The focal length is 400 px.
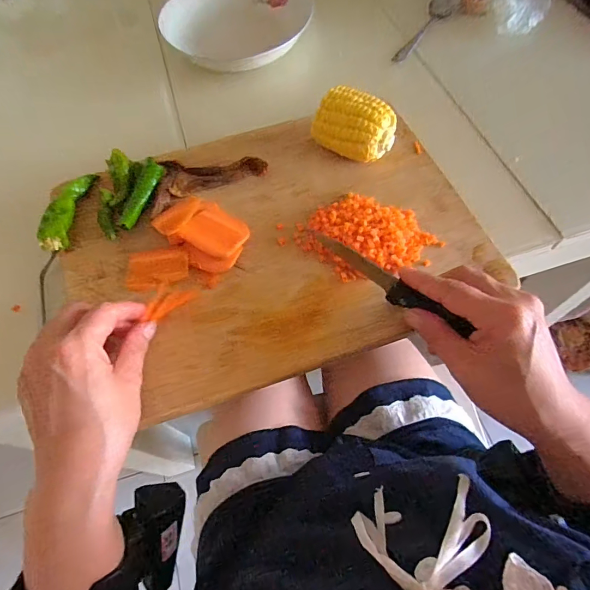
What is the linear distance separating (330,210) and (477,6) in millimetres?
409

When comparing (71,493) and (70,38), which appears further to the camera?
(70,38)

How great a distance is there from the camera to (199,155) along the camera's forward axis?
1.263 ft

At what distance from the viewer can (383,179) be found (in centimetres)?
37.3

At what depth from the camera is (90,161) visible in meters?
0.886

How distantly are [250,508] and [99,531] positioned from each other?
0.240 m

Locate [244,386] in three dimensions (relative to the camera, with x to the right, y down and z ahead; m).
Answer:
(-0.037, 0.067, 0.292)

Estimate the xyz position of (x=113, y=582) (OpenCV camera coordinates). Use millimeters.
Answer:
(-111, 176, 244)

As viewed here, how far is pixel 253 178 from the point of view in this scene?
37.3cm

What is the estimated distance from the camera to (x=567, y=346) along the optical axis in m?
1.070

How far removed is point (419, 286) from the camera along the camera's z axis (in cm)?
26.6

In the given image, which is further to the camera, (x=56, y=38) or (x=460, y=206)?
(x=56, y=38)

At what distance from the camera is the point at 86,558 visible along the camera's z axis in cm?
21.6

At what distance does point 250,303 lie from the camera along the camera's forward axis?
31.5cm

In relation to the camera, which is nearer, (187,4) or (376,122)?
(376,122)

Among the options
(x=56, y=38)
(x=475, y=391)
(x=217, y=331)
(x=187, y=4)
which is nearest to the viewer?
(x=475, y=391)

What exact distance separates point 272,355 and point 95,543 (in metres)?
0.154

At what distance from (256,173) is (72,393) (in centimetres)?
24.4

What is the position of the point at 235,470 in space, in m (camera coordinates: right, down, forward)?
(-0.070, 0.207, 0.468)

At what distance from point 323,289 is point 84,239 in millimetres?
213

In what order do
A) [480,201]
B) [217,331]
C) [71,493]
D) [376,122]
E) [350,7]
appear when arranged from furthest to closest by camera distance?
[350,7], [480,201], [376,122], [217,331], [71,493]

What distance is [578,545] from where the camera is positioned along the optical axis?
0.206 metres

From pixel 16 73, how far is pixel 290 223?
73.4 centimetres
